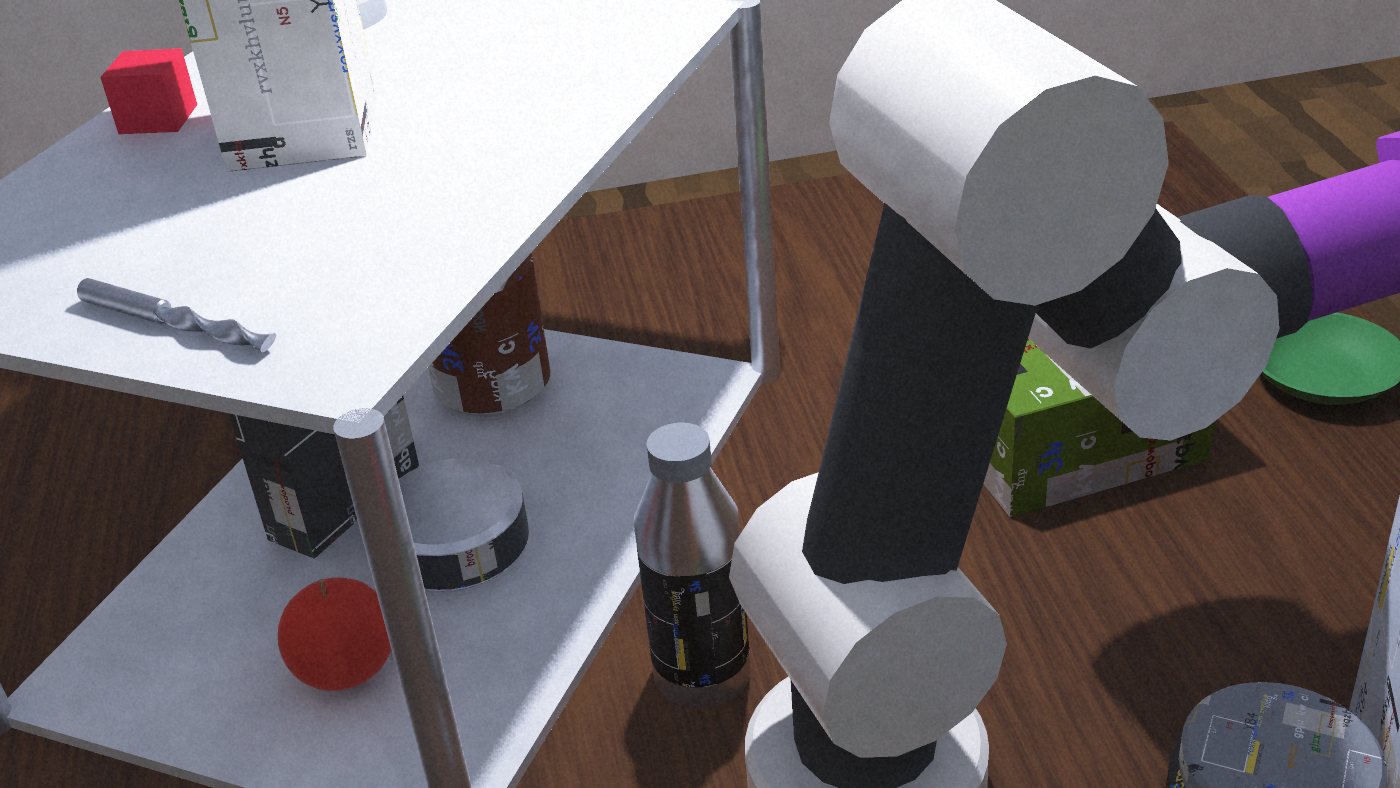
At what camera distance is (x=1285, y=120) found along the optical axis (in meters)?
3.02

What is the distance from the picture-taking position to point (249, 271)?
69.6 centimetres

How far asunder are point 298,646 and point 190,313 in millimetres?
223

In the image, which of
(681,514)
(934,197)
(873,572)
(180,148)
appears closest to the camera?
(934,197)

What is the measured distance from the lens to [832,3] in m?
2.89

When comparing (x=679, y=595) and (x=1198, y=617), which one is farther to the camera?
(x=1198, y=617)

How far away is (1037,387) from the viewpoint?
0.90 meters

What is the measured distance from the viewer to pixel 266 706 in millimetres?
831

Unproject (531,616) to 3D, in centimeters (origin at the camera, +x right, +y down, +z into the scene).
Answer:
(-9.3, 12.3, 87.2)

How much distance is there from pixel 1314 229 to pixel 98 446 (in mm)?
760

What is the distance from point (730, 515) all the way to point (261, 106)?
0.980ft

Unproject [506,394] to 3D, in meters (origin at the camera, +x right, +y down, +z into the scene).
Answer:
(-0.124, 0.000, 1.016)

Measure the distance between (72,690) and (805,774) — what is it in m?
0.41

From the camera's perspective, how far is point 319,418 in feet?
1.98

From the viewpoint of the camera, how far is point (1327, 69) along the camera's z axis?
3.19 meters

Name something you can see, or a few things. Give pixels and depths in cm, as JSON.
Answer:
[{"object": "can", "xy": [464, 521], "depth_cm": 88.8}, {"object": "cube", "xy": [149, 91], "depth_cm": 80.6}]

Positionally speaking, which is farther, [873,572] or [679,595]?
[679,595]

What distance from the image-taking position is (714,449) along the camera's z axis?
38.64 inches
